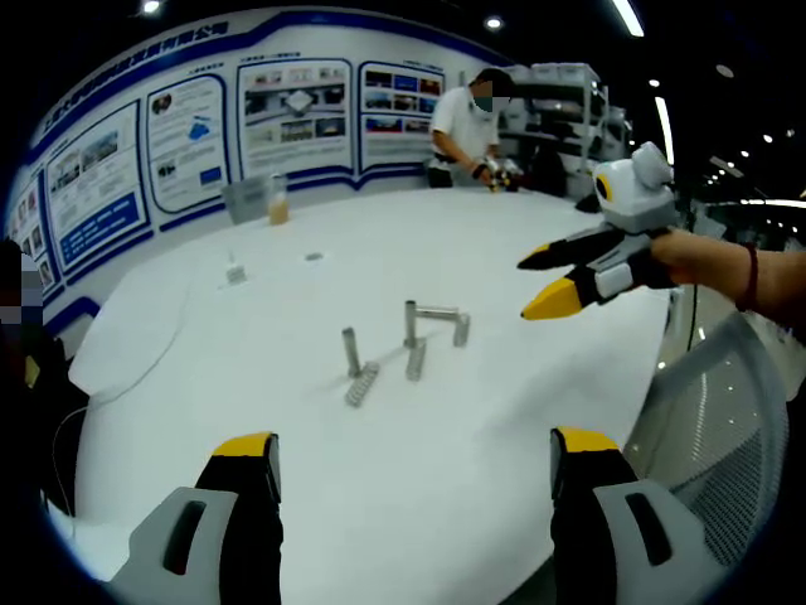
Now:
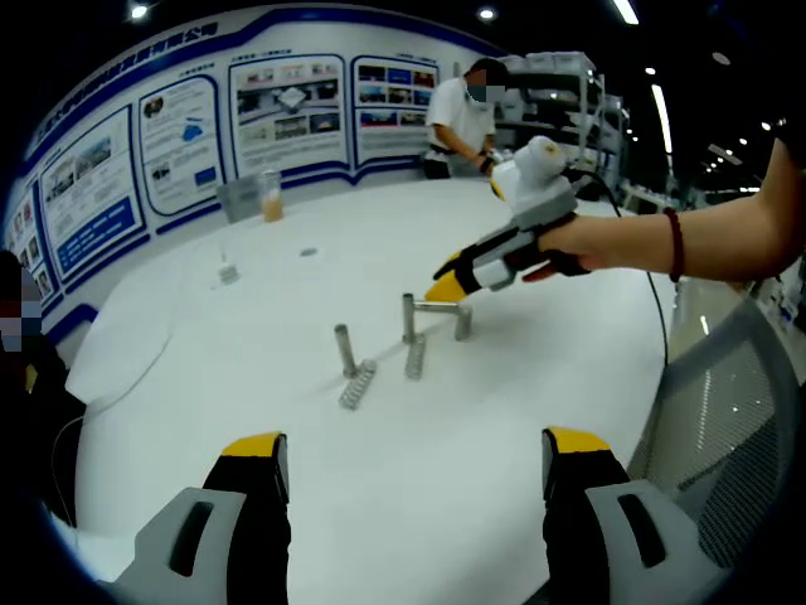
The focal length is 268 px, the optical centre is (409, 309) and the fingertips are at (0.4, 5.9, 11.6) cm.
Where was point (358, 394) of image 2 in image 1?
[362, 393]
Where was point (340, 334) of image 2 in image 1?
[347, 336]
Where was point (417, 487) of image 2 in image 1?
[416, 480]
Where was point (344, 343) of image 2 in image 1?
[350, 345]
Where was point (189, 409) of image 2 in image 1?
[194, 403]
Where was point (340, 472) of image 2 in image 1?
[343, 465]
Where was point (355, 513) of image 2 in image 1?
[357, 505]
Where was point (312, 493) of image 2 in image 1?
[316, 488]
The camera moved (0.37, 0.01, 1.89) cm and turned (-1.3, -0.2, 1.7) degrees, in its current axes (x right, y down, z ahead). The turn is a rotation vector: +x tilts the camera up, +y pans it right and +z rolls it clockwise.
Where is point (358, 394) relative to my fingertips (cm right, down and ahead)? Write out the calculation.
Same point in image 1: (362, 393)
Lens distortion: small
With the camera's turn undone = (362, 393) rotated by (1.3, 0.2, -1.7) degrees = (366, 388)
Parallax in x = 366 - 358 = 8 px, too small to triangulate
Estimated depth ~ 23.4 cm
Right of the camera ~ -4.8 cm
Down from the camera ~ 7.8 cm
From the fingertips = (right, down, depth) - fingertips = (-4.8, 7.8, 23.4) - (0.4, 5.9, 11.6) = (-5.2, 1.9, 11.8) cm
Between the fingers? no
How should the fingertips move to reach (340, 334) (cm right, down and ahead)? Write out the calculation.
Same point in image 1: (347, 336)
Lens distortion: small
With the camera's turn undone = (347, 336) rotated by (1.3, 0.2, -1.7) degrees = (349, 332)
Parallax in x = 349 - 340 = 9 px, too small to triangulate
Estimated depth ~ 22.2 cm
Right of the camera ~ -5.9 cm
Down from the camera ~ 2.2 cm
From the fingertips = (right, down, depth) - fingertips = (-5.9, 2.2, 22.2) - (0.4, 5.9, 11.6) = (-6.3, -3.7, 10.6) cm
Between the fingers? no
